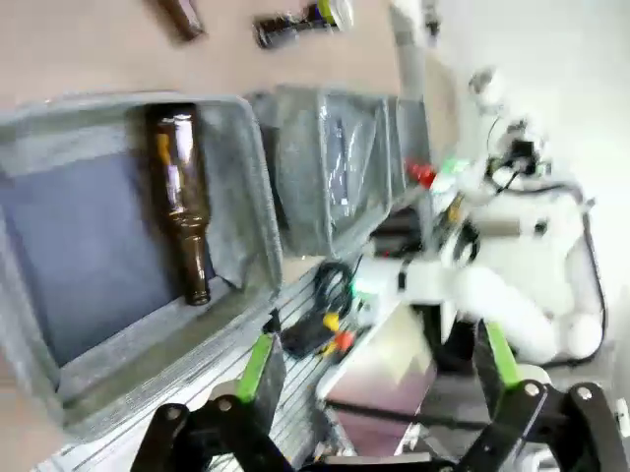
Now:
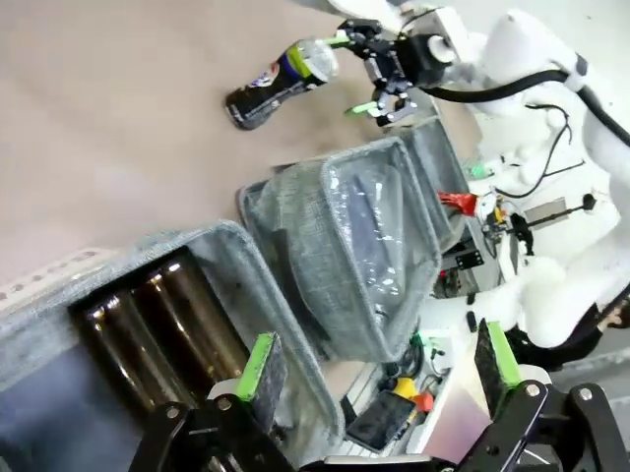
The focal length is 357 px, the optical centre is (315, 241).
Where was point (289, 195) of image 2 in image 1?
[288, 103]
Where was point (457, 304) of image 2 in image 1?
[393, 265]
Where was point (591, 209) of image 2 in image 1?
[539, 238]
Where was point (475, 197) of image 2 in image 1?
[434, 176]
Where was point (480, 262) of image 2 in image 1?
[424, 250]
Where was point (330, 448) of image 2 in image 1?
[268, 308]
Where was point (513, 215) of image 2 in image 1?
[465, 222]
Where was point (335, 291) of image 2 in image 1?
[303, 186]
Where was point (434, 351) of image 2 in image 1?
[361, 303]
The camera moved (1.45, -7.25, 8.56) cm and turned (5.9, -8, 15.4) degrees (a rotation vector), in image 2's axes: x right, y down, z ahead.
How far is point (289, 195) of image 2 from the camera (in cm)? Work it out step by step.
Same point in image 1: (288, 103)
Lens distortion: too large to triangulate
Estimated depth: about 33.8 cm
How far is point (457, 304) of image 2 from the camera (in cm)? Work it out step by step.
Same point in image 1: (393, 265)
Lens distortion: too large to triangulate
Estimated depth: about 84.3 cm
